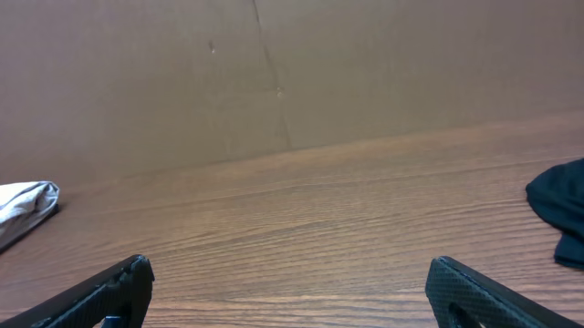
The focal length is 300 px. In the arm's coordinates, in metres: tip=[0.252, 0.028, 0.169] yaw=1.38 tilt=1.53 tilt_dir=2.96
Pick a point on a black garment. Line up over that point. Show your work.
Black garment: at (554, 190)
Where the gripper would land: below the picture
Error right in the picture: about 0.279 m
Error up in the picture: about 0.228 m
Picture right, in the arm's axes = (cos(yaw), sin(yaw)) = (cos(1.38), sin(1.38)) = (0.190, 0.982)
Picture up, in the arm's axes = (-sin(yaw), cos(yaw)) = (-0.982, 0.190)
Move = error right * picture right + error up * picture up = 0.279 * (0.190, 0.982) + 0.228 * (-0.982, 0.190) = (-0.171, 0.317) m
Target = tip + move = (0.252, 0.028) + (-0.171, 0.317) = (0.081, 0.345) m
Distance to move = sqrt((-0.171)^2 + 0.317^2) = 0.360 m
Already lined up (within 0.02 m)? 0.360 >= 0.02, so no
